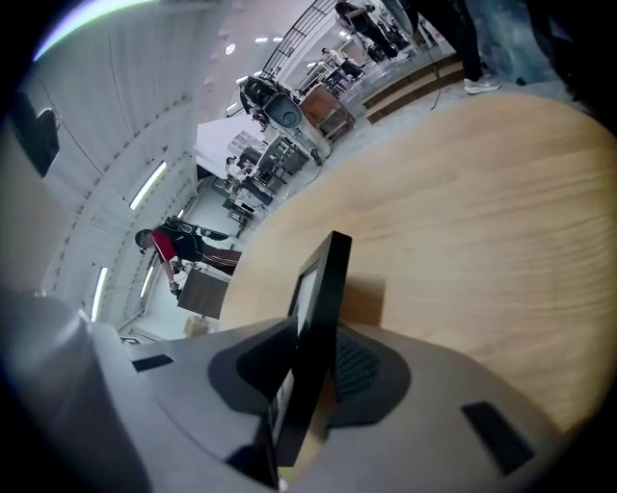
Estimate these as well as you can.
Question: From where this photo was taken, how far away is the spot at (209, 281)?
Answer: around 1.44 m

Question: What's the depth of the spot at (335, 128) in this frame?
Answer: around 1.74 m

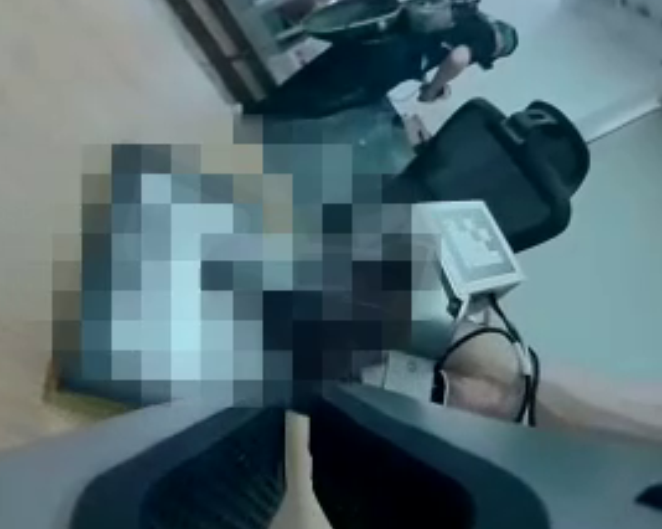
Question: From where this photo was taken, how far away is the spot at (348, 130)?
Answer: around 1.79 m

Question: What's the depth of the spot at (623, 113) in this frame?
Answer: around 2.00 m

